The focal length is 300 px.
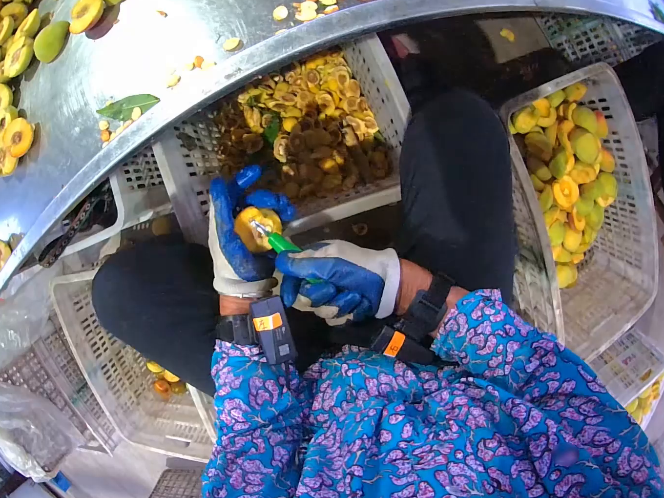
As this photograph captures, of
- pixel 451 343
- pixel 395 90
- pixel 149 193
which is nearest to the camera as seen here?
pixel 451 343

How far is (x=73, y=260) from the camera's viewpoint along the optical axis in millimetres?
696

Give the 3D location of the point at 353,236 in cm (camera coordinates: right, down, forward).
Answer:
(4.8, -2.9, 68.0)

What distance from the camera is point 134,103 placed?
0.781ft

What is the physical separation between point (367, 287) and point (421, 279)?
5.7 centimetres

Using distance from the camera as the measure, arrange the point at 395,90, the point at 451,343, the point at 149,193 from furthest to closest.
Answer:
the point at 149,193, the point at 395,90, the point at 451,343

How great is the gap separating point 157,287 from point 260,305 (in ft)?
0.407

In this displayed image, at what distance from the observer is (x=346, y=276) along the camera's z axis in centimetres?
27.9

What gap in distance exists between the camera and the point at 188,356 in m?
0.296

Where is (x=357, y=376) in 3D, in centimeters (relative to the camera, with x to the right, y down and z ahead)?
(3.0, 13.7, 30.5)

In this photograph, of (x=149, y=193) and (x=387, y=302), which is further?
(x=149, y=193)

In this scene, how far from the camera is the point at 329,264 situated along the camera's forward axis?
0.283 meters

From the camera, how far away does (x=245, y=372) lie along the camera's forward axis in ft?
0.942

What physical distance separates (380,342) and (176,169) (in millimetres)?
376

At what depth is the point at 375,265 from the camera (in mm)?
282

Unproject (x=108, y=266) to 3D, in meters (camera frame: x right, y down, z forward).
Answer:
(-0.252, 0.015, 0.272)

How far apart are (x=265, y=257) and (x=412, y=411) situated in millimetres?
234

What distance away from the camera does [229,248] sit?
30.2 cm

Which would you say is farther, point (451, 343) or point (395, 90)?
point (395, 90)

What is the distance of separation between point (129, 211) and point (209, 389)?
0.336m

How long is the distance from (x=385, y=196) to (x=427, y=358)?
0.208 m

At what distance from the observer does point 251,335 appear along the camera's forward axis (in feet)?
0.996

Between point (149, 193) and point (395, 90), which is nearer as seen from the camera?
point (395, 90)
